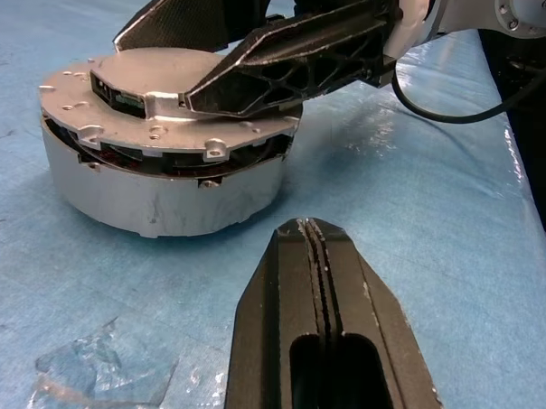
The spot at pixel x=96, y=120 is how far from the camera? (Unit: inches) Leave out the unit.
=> 4.3
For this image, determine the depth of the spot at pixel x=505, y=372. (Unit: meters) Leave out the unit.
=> 0.112
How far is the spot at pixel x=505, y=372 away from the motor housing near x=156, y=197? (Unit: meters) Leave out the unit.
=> 0.123
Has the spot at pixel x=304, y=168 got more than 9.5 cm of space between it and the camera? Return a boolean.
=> true
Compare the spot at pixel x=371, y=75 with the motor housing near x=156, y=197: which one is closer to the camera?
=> motor housing near x=156, y=197
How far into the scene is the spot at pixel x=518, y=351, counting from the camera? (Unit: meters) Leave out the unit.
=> 0.118
